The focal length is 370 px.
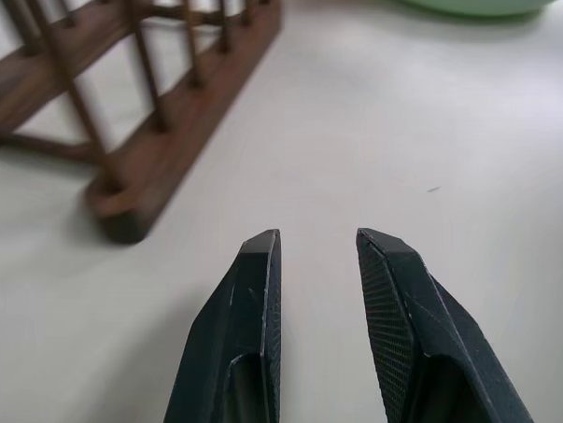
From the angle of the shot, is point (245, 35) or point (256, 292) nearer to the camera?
point (256, 292)

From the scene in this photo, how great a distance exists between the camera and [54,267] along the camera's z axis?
14.4 cm

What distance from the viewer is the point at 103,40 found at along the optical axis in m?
0.242

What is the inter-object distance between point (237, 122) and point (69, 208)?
9.6 centimetres

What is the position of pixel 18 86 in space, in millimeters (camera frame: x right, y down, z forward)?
(-143, -68, 199)

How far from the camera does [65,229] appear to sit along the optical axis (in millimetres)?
157

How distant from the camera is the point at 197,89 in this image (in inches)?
7.64

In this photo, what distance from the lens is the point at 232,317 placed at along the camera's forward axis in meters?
0.067

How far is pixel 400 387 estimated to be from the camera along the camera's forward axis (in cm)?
6.7

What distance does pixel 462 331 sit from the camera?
0.063m

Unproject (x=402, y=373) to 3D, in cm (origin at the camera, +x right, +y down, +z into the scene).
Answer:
(2.2, 2.9, 6.5)

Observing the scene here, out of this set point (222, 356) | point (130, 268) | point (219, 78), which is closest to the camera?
point (222, 356)

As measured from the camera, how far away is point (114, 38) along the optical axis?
0.821ft

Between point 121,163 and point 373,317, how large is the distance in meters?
0.123

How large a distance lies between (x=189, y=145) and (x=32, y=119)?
0.321ft

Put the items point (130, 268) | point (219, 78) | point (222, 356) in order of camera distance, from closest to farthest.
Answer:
point (222, 356) < point (130, 268) < point (219, 78)

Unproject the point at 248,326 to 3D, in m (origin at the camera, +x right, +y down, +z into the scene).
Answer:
(-0.006, 0.020, 0.065)

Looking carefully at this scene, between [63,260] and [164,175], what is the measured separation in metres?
0.052

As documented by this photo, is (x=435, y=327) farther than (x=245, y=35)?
No

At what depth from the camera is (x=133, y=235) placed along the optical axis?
0.150 metres

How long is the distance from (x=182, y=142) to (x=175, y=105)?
28mm

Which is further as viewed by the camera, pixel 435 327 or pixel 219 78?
pixel 219 78

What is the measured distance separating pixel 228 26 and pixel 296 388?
196mm
